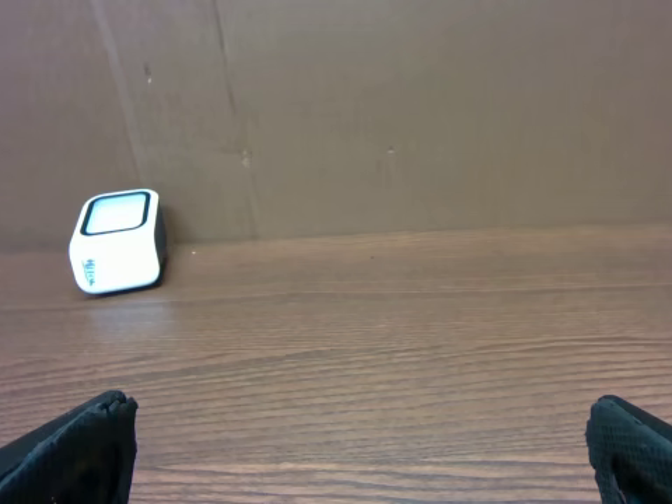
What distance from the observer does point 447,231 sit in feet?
2.049

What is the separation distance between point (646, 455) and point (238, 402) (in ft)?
1.078

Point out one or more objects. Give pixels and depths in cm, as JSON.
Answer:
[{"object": "scanner", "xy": [116, 241], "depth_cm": 52.8}, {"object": "brown cardboard wall", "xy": [459, 114], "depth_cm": 56.0}]

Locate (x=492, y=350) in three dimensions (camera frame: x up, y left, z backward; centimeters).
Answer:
(-8.6, -13.7, -38.8)

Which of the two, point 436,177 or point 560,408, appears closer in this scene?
point 560,408

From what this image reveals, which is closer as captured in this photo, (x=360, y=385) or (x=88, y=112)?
(x=360, y=385)

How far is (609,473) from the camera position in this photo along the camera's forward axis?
84mm

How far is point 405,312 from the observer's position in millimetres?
454

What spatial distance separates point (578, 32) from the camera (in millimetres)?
506

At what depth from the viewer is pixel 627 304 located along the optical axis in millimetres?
427

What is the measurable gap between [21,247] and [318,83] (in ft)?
1.667

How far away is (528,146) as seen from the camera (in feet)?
1.866

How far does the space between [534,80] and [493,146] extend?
9.1 cm

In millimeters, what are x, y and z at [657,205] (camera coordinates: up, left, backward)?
(65, -442, -587)

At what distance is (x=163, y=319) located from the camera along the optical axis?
1.595 ft

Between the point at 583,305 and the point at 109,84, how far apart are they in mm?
609

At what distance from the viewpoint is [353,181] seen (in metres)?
0.612

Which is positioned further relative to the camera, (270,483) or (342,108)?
(342,108)
